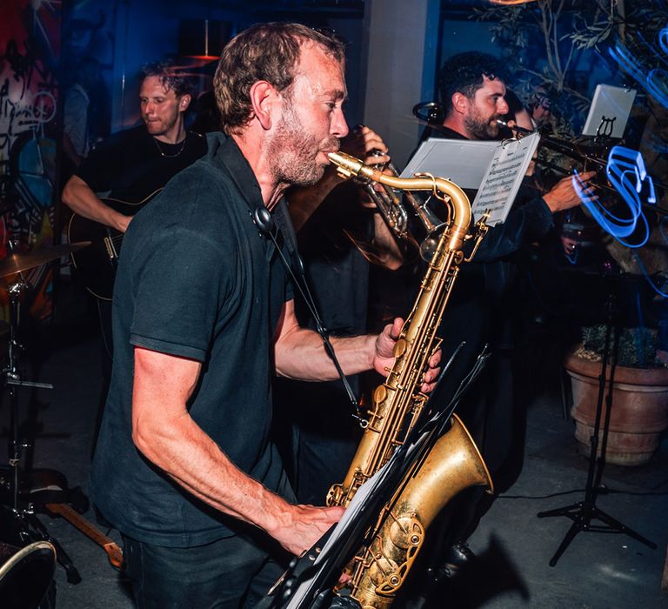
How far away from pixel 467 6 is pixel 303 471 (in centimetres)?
727

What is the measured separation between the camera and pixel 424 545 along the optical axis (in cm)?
413

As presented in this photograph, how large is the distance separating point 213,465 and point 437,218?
2102 millimetres

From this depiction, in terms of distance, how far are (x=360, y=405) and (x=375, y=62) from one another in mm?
6711

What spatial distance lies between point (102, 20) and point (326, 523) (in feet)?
33.0

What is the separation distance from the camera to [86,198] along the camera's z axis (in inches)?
193

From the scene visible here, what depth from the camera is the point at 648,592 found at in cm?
410

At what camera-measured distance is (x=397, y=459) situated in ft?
5.72

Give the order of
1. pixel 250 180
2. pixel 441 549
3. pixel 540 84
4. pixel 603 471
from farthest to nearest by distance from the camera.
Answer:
pixel 540 84 > pixel 603 471 > pixel 441 549 > pixel 250 180

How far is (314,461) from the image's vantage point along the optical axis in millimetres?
3979

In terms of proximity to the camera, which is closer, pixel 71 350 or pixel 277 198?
pixel 277 198

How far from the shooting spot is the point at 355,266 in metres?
3.93

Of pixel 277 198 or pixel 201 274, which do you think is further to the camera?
pixel 277 198

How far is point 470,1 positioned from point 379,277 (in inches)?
171

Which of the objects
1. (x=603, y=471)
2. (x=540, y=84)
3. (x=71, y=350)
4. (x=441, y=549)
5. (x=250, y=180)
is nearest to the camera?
(x=250, y=180)

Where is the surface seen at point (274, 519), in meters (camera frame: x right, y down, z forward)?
(-0.15, 0.55, 1.93)

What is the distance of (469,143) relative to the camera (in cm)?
387

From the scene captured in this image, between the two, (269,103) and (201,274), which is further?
(269,103)

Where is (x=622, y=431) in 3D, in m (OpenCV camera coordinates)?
(2.20, 0.97, 5.71)

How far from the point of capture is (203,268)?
1.88 m

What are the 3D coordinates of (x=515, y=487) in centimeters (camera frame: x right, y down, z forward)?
(130, 132, 538)

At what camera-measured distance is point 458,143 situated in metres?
3.89

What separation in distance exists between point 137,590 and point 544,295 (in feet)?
17.6
